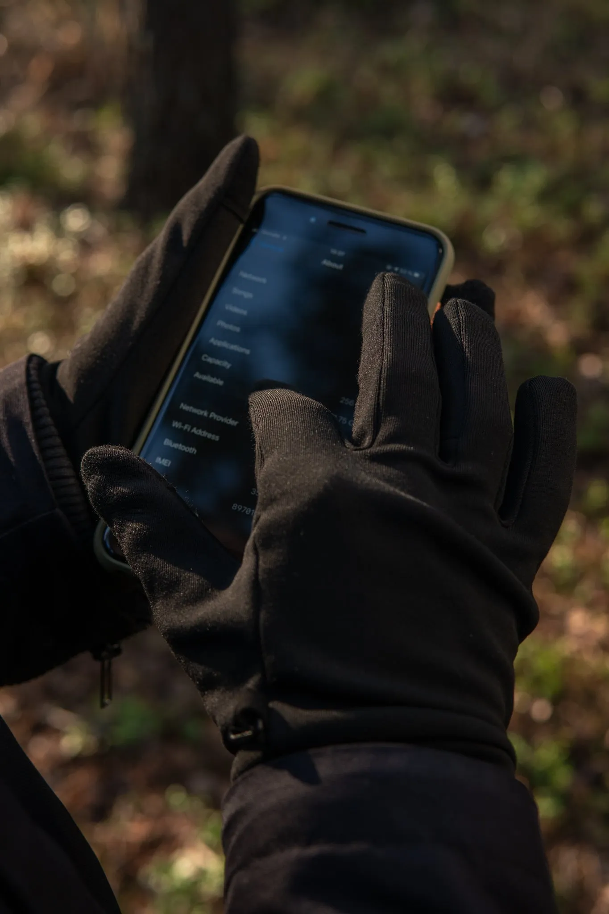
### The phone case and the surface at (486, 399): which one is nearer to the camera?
the surface at (486, 399)

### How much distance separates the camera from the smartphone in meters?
approx. 0.392 m

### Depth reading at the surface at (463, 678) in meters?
approx. 0.297 m

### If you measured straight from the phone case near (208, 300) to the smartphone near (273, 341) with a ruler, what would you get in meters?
approx. 0.025 m

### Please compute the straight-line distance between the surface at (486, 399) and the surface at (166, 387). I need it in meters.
approx. 0.110 m

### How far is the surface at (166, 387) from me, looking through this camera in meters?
approx. 0.388 m

